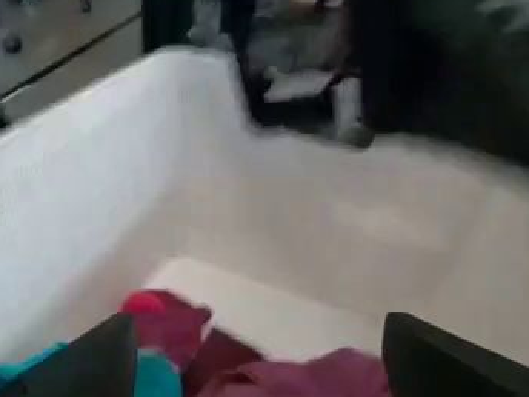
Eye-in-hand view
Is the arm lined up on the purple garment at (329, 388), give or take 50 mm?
nope

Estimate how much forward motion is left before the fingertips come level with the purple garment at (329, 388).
102 mm

